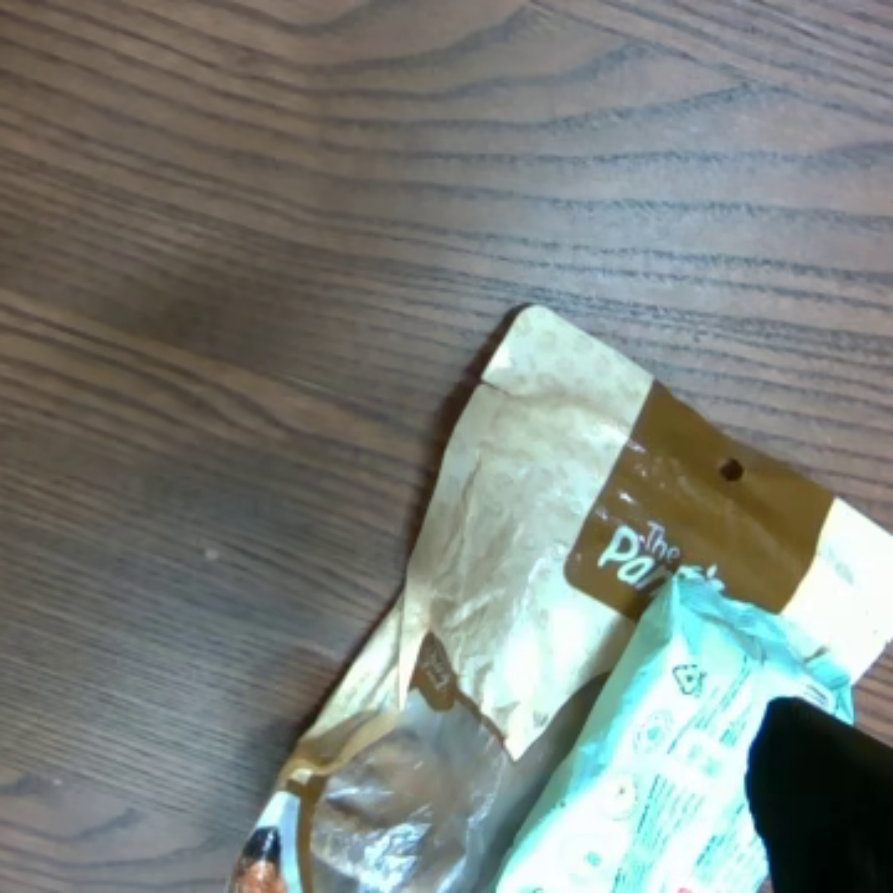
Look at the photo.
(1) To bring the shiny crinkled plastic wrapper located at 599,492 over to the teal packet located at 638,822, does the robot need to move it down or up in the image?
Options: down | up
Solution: down
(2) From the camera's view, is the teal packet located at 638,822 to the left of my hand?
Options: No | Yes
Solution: No
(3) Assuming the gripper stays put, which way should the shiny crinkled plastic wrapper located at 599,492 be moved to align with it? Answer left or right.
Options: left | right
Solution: left
